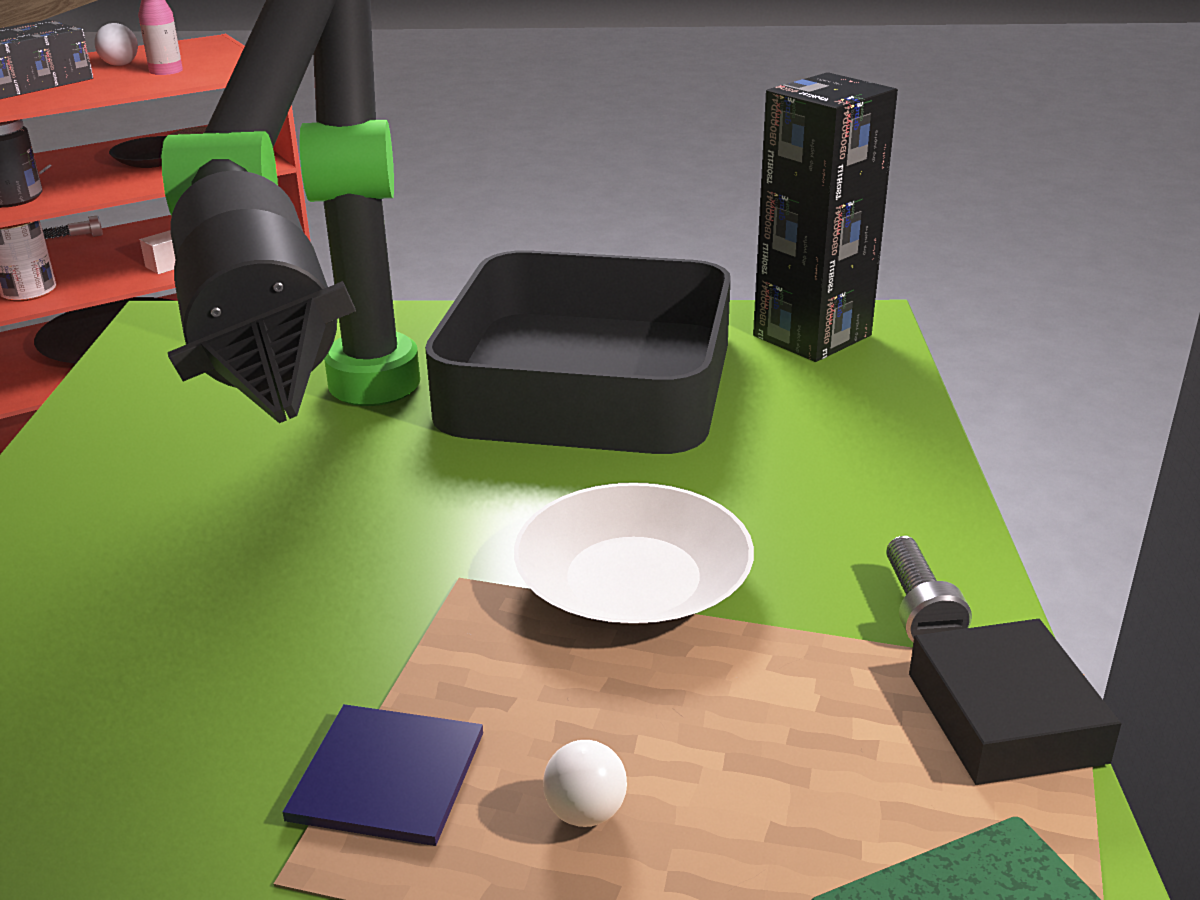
Can you measure the spot at (334, 369) to the bin located at (582, 334) (centimeters)?
=> 22.2
Is the spot at (241, 157) more in the foreground than the tile located at (385, 774)? Answer yes or no.
=> No.
Compute the depth of the bin located at (582, 334) in camera coordinates. Use centimeters.
=> 108.7
As seen in the photo, which lies farther from the camera: the spot at (1152, 94) or the spot at (419, 742)?
=> spot at (1152, 94)
What's the depth of the box located at (1012, 701) in this frame (centimeters)?
=> 64.7
Estimate how far from the lens the spot at (334, 369) is. Use centimeters.
=> 97.9
Where along the depth axis is the spot at (647, 302), counting from the camera (centimeters)?
=> 109.8
how far the tile located at (385, 774) from the spot at (959, 558)
Use centimeters.
=> 38.7
